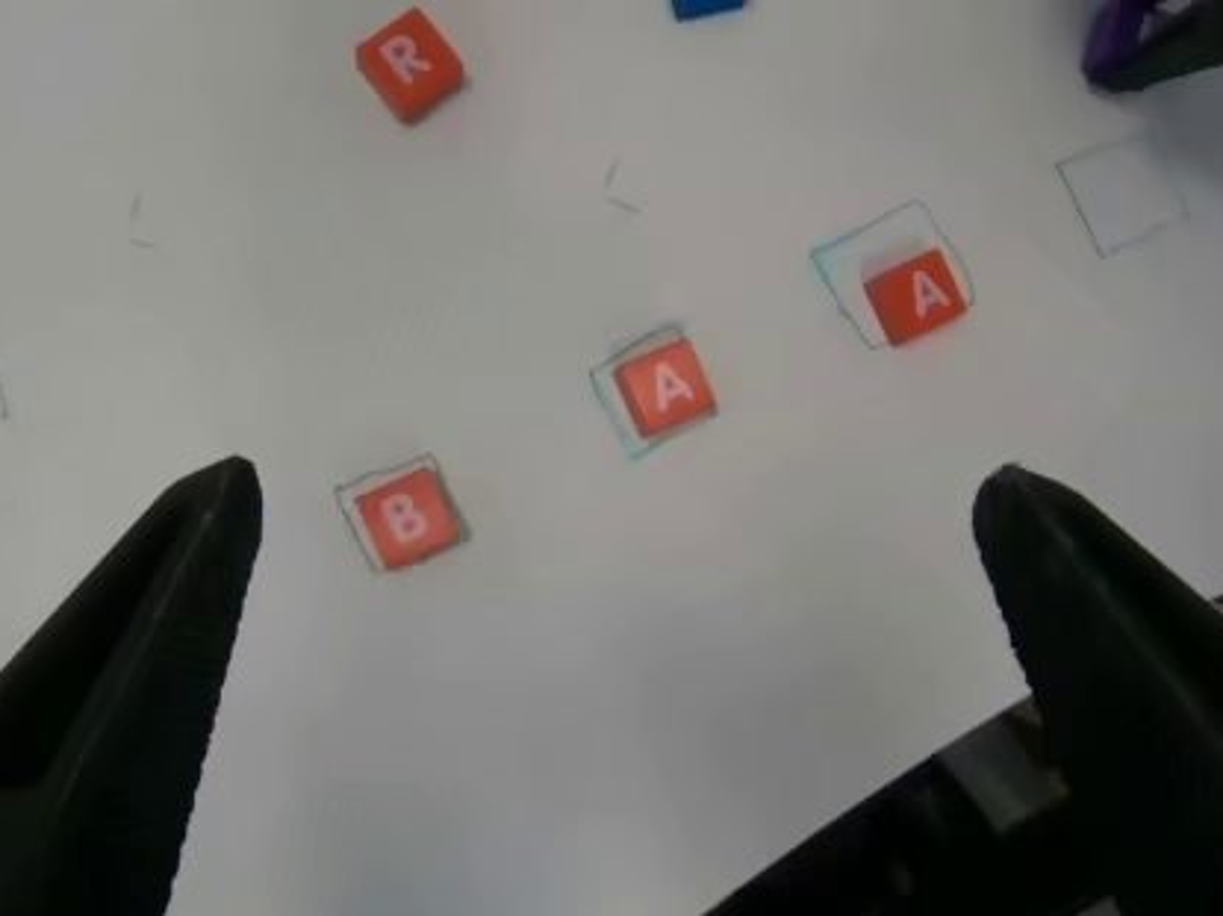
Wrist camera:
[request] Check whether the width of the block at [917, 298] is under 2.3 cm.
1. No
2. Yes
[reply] 1
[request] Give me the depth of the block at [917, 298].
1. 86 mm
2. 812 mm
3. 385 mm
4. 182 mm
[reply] 3
